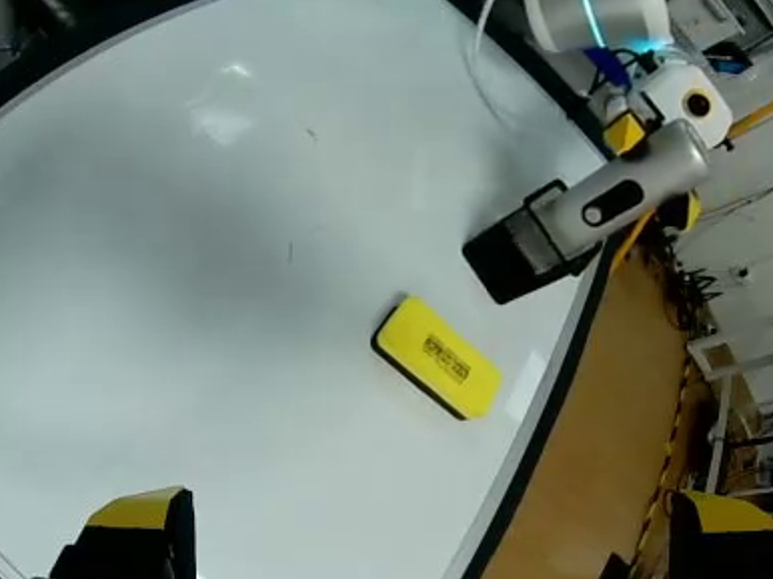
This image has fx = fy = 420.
est. length of the yellow eraser at (415, 341) (metres) ... 0.113
distance from camera to the yellow eraser at (415, 341) (metres) ... 0.328
